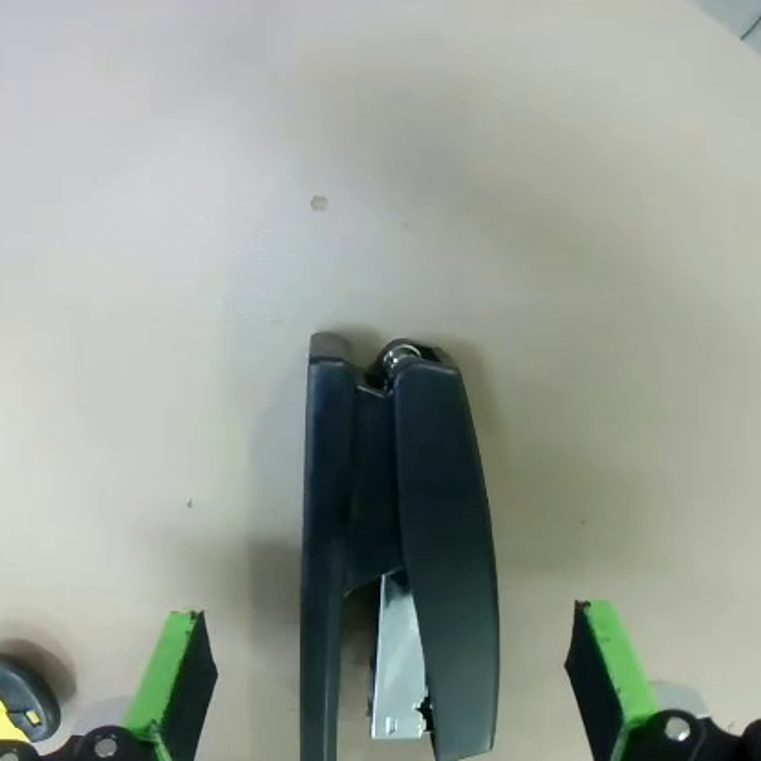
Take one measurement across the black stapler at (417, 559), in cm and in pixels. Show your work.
True size ~ 4.4 cm
Endpoints: (302, 559), (494, 559)
Size in pixels = 494 - 302 = 192 px
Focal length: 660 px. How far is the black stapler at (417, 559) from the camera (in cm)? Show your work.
Distance from the camera = focal length * true size / size in pixels = 660 * 4.4 / 192 = 15.1 cm
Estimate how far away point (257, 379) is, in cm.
16.3
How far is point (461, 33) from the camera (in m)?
0.133
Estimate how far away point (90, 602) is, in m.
0.189
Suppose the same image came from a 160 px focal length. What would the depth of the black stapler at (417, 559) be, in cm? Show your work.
Distance from the camera = focal length * true size / size in pixels = 160 * 4.4 / 192 = 3.7 cm
